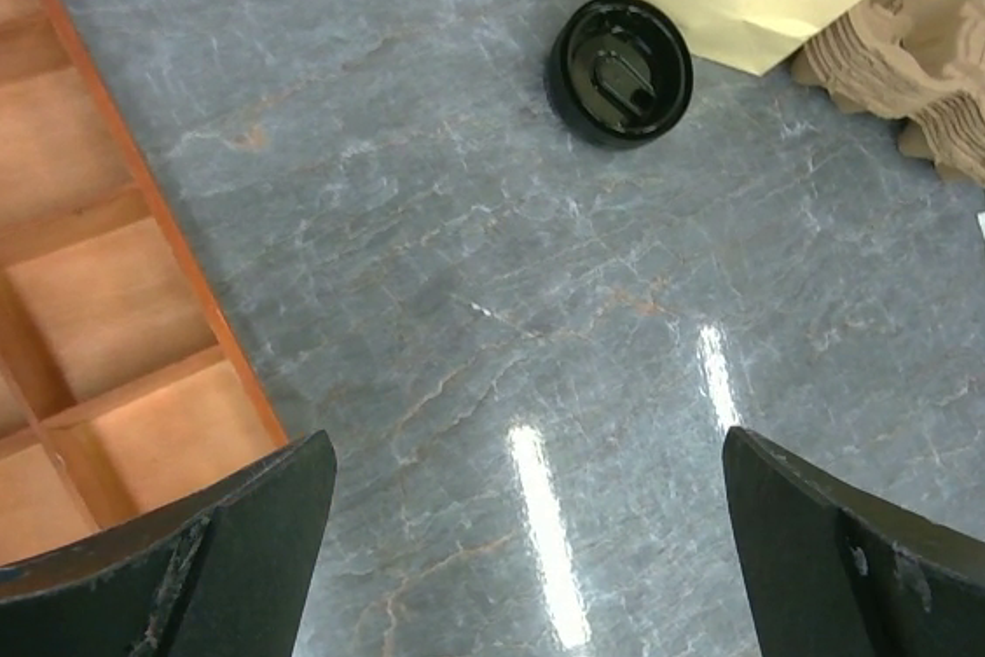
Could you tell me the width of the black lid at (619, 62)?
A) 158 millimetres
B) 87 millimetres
B
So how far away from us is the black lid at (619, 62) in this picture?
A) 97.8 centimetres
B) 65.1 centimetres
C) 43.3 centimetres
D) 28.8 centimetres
C
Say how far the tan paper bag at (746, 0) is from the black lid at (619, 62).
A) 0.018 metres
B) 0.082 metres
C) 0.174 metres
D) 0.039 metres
B
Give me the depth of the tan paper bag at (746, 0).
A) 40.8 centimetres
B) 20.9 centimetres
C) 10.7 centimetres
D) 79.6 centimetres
A
